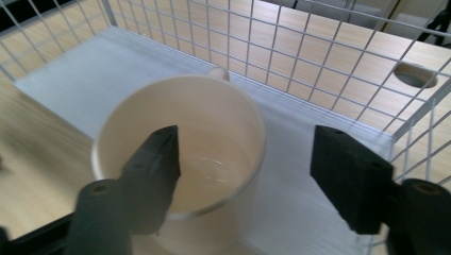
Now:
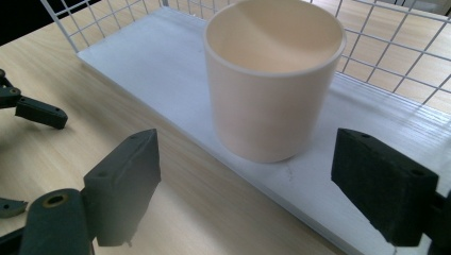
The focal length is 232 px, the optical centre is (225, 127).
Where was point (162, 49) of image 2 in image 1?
[109, 74]
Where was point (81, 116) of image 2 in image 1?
[19, 153]
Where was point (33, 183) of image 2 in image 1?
out of view
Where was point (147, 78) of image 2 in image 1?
[92, 107]
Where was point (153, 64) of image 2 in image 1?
[100, 91]
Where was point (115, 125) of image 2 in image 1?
[59, 162]
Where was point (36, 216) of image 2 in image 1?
on the gripper
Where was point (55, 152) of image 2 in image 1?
out of view
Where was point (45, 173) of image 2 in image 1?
out of view
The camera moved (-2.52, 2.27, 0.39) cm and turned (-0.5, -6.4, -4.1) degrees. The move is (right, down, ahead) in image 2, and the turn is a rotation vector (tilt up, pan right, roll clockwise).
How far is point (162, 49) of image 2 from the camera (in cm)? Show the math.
Match in image 1: (109, 74)
Lens distortion: small
Without the rotation = (109, 74) rotated by (0.5, 6.4, 4.1) degrees = (143, 67)
Disparity in x = 143 - 162 = -19 px
Pixels from centre = 143 - 225 = -82 px
Depth = (focal length * move right - pixels from centre * move ahead) / disparity = (232 * (-2.52) - (-82) * 0.39) / (-19) = (-584.64 - (-31.98)) / (-19) = -552.66 / (-19) = 29.1 cm
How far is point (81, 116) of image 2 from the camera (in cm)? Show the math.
Match in image 1: (19, 153)
Lens distortion: small
Without the rotation = (19, 153) rotated by (0.5, 6.4, 4.1) degrees = (60, 136)
Disparity in x = 60 - 81 = -21 px
Pixels from centre = 60 - 225 = -165 px
Depth = (focal length * move right - pixels from centre * move ahead) / disparity = (232 * (-2.52) - (-165) * 0.39) / (-21) = (-584.64 - (-64.35)) / (-21) = -520.29 / (-21) = 24.8 cm
